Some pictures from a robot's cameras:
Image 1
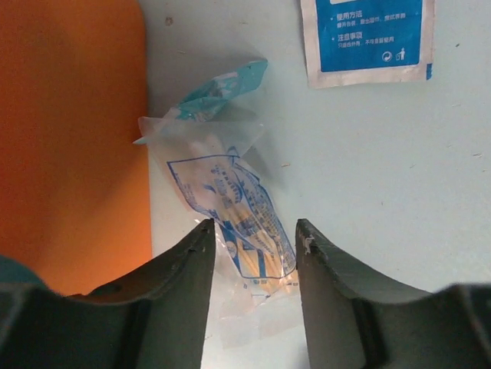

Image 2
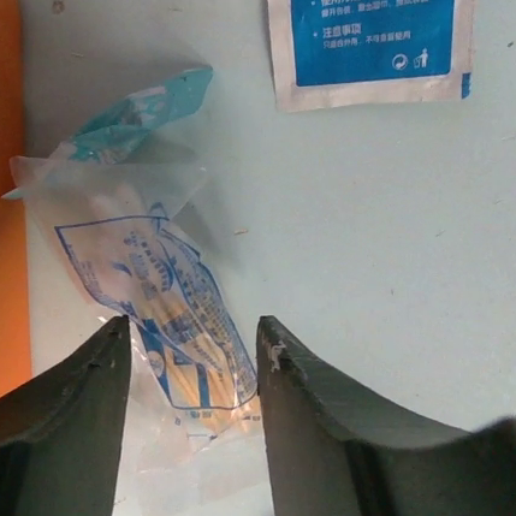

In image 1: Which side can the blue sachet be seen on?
right
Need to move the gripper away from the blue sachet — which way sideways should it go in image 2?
left
